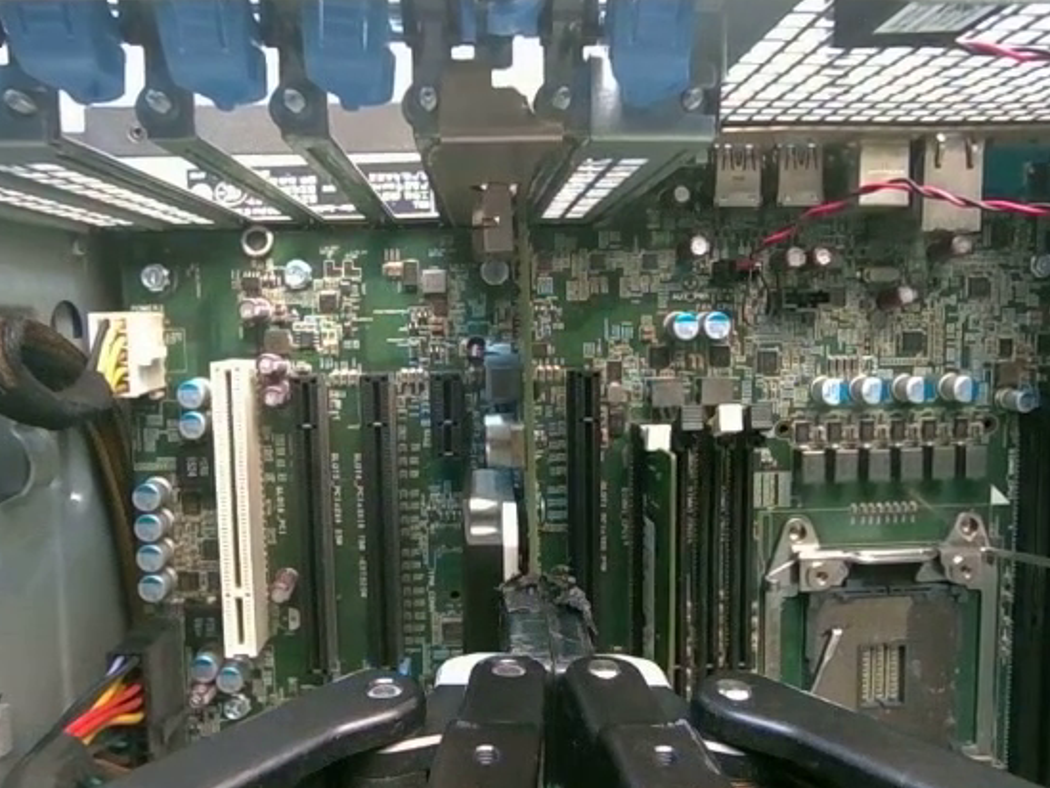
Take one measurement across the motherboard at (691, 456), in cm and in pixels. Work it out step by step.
Real size ~ 27.3 cm
Opposite edges: (137, 437), (1018, 468)
Apparent size = sqrt((1018 - 137)**2 + (468 - 437)**2) = 882 px
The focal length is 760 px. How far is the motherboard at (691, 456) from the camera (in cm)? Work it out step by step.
Depth = focal length * real size / apparent size = 760 * 27.3 / 882 = 23.5 cm
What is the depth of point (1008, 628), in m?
0.241
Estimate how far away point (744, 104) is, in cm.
17.3
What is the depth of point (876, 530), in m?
0.236
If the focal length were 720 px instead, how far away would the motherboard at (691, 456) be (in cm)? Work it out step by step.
Depth = focal length * real size / apparent size = 720 * 27.3 / 882 = 22.3 cm
